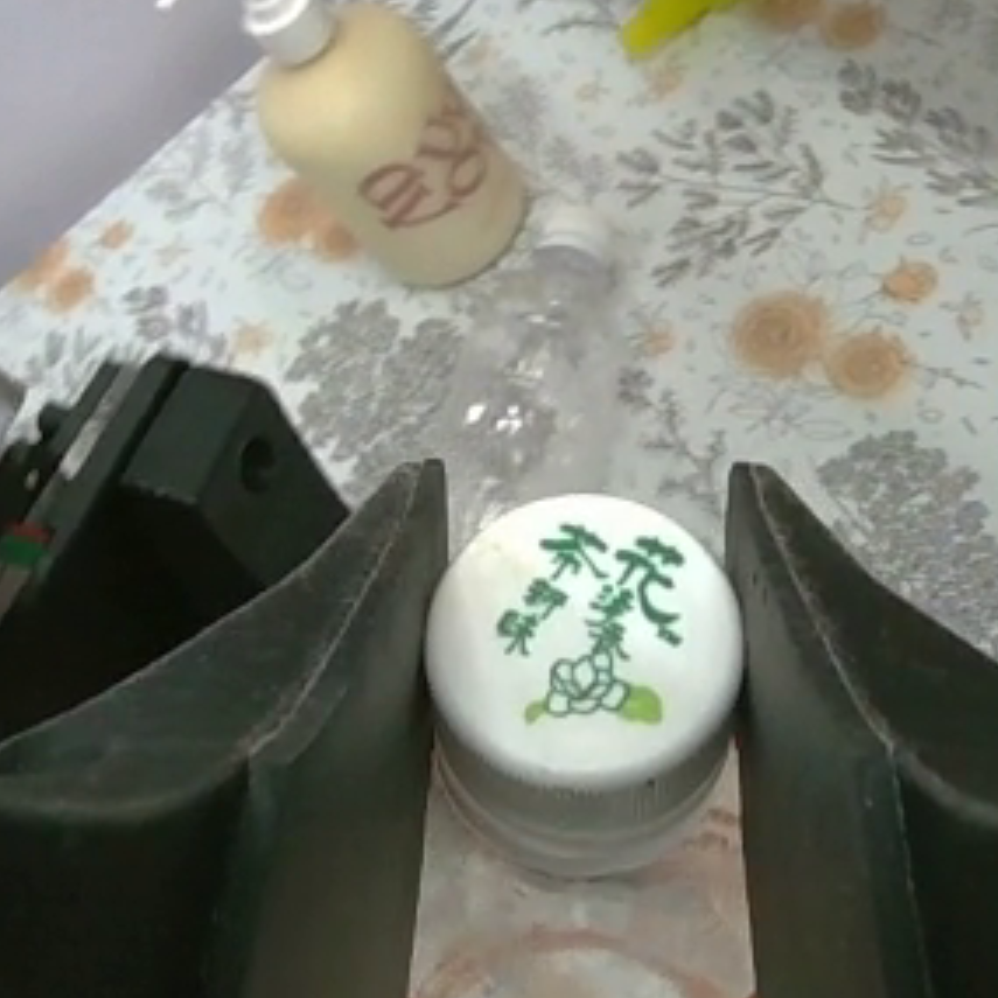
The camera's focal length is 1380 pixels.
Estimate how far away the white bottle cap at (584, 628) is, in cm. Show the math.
Physical span ≈ 3.5 cm
Edge pixels: (584, 495), (584, 873)
Span in the image = 873 − 495 = 378 px
Depth = focal length × physical span ÷ span in the image = 1380 × 3.5 ÷ 378 = 12.8 cm
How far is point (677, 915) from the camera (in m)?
0.153
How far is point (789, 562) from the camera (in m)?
0.111
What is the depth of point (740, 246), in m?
0.581
